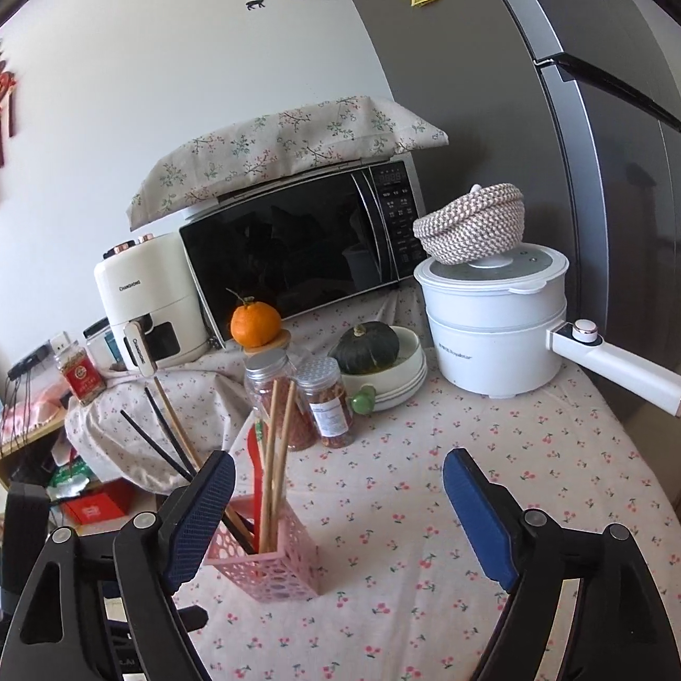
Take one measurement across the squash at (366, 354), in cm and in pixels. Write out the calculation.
Actual size ≈ 7.6 cm
Opposite edges: (356, 326), (373, 372)
Size in pixels = √((373 − 356)² + (372 − 326)²) = 49 px
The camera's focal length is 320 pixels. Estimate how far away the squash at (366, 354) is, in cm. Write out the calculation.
Distance = focal length × actual size / size in pixels = 320 × 7.6 / 49 = 49.6 cm
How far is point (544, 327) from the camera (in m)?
0.354
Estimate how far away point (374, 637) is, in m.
0.212
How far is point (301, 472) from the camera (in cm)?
42.4
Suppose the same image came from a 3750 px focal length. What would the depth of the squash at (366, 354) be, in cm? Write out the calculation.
Distance = focal length × actual size / size in pixels = 3750 × 7.6 / 49 = 581.6 cm
